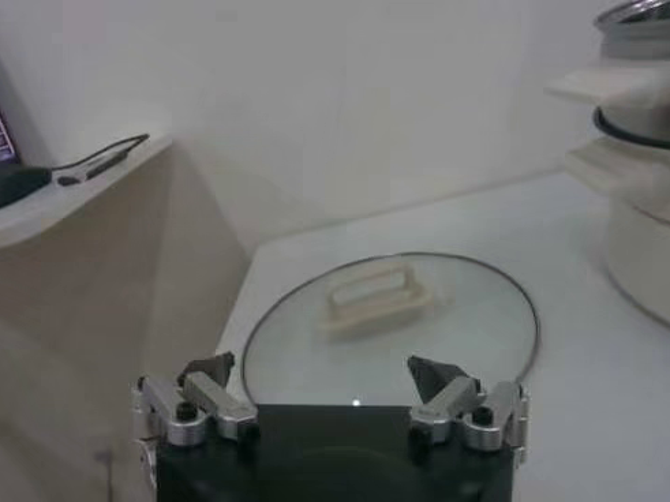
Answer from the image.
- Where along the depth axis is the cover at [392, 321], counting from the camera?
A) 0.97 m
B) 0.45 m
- B) 0.45 m
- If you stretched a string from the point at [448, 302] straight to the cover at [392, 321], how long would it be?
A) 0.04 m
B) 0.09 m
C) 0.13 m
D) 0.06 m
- D) 0.06 m
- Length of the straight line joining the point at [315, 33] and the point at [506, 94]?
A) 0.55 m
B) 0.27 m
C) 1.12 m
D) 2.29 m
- B) 0.27 m
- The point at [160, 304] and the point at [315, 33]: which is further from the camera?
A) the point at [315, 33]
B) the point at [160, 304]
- B) the point at [160, 304]
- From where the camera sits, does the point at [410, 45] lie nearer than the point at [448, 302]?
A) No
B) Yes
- A) No
